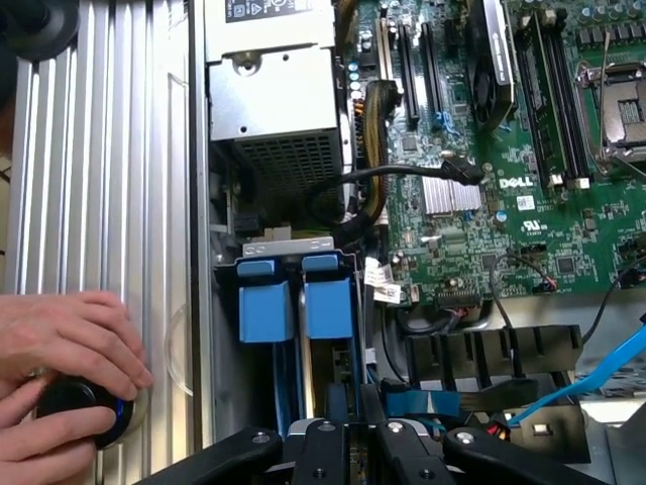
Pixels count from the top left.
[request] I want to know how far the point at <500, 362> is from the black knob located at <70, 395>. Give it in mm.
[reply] approx. 305 mm
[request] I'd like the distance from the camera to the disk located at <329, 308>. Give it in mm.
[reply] approx. 185 mm
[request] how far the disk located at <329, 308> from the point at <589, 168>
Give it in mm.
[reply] approx. 272 mm
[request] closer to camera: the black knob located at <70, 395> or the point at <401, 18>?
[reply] the black knob located at <70, 395>
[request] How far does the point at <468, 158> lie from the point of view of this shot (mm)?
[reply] approx. 332 mm
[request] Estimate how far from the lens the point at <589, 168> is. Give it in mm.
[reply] approx. 322 mm
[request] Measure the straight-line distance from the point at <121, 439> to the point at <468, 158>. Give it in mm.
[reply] approx. 370 mm
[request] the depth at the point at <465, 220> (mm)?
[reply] approx. 321 mm
